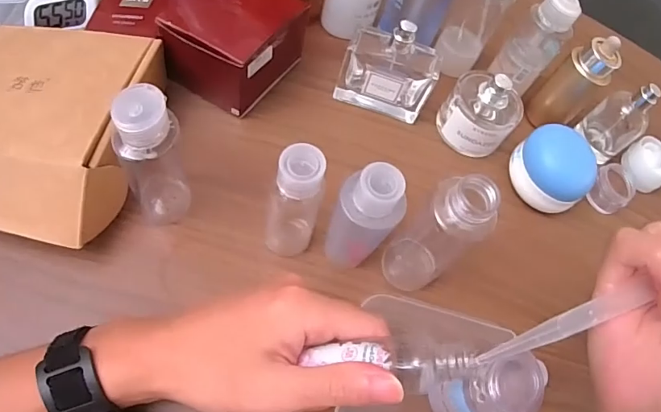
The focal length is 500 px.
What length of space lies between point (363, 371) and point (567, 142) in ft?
0.834

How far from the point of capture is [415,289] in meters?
0.330

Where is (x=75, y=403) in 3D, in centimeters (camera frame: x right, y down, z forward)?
(-13.2, 9.3, 21.4)

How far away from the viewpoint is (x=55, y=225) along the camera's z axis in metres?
0.273

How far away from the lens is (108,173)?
0.283 metres

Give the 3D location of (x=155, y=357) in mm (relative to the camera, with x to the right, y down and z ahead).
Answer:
(-90, 73, 231)

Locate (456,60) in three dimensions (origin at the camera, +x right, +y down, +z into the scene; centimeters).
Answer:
(10.4, -12.8, 40.5)

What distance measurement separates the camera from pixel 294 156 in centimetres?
24.1

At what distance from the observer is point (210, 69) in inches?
12.87

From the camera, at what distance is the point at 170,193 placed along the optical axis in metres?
0.330

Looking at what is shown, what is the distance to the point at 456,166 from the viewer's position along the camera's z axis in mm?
390

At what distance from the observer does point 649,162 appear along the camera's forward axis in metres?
0.400

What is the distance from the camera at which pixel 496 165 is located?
0.387 meters
